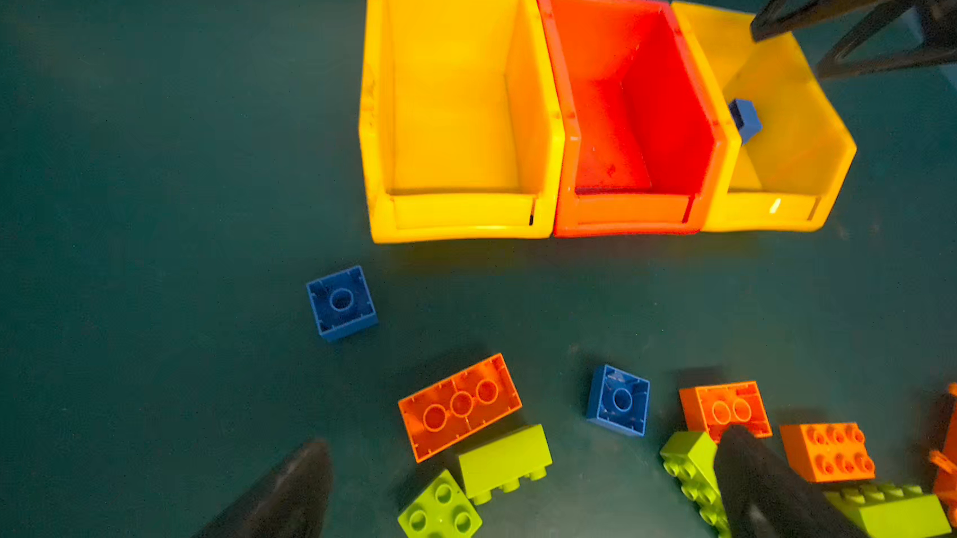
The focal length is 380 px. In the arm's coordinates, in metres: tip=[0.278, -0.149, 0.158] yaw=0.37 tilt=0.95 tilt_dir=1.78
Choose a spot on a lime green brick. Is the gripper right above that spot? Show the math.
Lime green brick: pixel (504, 459)
Spot straight below the gripper: (459, 440)
Gap right in the picture ≈ 0.025 m
Gap up in the picture ≈ -0.008 m
Picture right, in the arm's axes = (cos(yaw), sin(yaw)) = (cos(0.37), sin(0.37)) = (0.932, 0.362)
Picture up, in the arm's axes = (-sin(yaw), cos(yaw)) = (-0.362, 0.932)
Move = gap right × picture right + gap up × picture up = 0.025 × (0.932, 0.362) + (-0.008) × (-0.362, 0.932) = (0.026, 0.002) m
Goal = tip + move = (0.278, -0.149) + (0.026, 0.002) = (0.304, -0.147) m
Length of the move = √(0.026² + 0.002²) = 0.026 m
Lined up (within 0.02 m)? 0.026 ≥ 0.02, so no
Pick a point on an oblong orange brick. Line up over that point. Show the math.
Oblong orange brick: pixel (459, 406)
Spot straight below the gripper: (459, 440)
Gap right in the picture ≈ -0.001 m
Gap up in the picture ≈ 0.017 m
Picture right, in the arm's axes = (cos(yaw), sin(yaw)) = (cos(0.37), sin(0.37)) = (0.932, 0.362)
Picture up, in the arm's axes = (-sin(yaw), cos(yaw)) = (-0.362, 0.932)
Move = gap right × picture right + gap up × picture up = -0.001 × (0.932, 0.362) + 0.017 × (-0.362, 0.932) = (-0.007, 0.015) m
Goal = tip + move = (0.278, -0.149) + (-0.007, 0.015) = (0.271, -0.134) m
Length of the move = √((-0.007)² + 0.015²) = 0.017 m
Lined up before the move (within 0.02 m)? 0.017 < 0.02, so yes
